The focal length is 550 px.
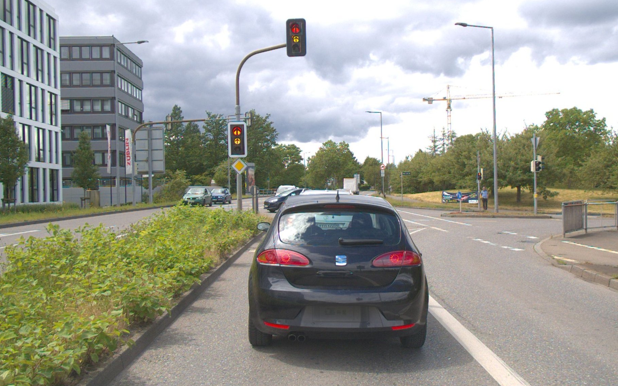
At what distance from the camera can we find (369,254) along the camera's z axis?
4757 mm

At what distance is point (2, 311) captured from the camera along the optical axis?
4.92 m

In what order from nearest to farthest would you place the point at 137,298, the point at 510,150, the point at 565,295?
the point at 137,298 → the point at 565,295 → the point at 510,150

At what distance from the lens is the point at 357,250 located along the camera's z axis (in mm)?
4796

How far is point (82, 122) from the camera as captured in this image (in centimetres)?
7234

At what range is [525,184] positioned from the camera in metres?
49.7

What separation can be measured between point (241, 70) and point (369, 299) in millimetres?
14963

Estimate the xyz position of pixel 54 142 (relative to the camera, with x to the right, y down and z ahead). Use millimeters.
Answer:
(-24477, -4687, 53081)

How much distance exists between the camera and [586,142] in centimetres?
6249

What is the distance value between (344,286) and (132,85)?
8127 cm

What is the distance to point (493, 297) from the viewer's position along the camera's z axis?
7887 mm

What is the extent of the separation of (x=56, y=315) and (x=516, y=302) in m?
5.75

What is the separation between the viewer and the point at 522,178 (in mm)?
44504

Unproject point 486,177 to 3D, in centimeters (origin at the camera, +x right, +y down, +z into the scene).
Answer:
(1511, -127, 4616)

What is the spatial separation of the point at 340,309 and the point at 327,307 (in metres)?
0.13

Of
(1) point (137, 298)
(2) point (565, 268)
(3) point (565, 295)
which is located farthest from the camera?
(2) point (565, 268)

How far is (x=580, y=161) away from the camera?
51053mm

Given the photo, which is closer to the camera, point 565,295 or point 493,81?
point 565,295

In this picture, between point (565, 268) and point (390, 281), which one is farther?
point (565, 268)

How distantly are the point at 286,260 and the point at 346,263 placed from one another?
0.54 metres

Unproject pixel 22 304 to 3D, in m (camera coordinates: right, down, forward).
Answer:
(-2.76, 1.02, 5.34)

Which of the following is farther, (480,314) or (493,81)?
(493,81)

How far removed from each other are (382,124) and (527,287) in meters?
58.8
